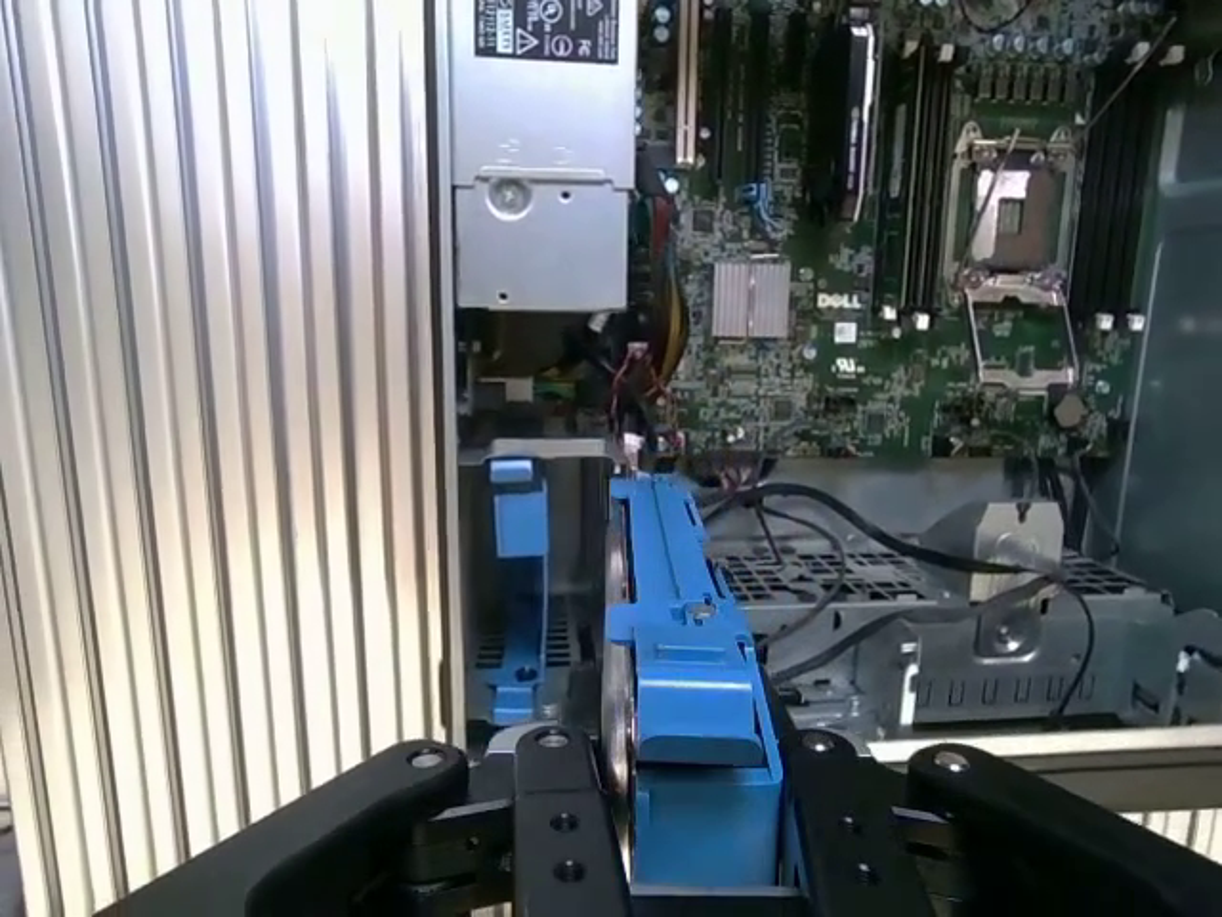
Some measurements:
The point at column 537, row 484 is 15.8 centimetres above the table.
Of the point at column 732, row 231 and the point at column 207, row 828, the point at column 732, row 231 is higher.
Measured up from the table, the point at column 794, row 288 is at 2.9 centimetres.
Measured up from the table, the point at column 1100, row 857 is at 38.2 centimetres.
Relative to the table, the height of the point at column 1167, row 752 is 17.5 centimetres.
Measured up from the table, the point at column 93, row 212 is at 0.0 centimetres.
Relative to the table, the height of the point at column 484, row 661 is 11.8 centimetres.
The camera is 45.3 centimetres above the table.
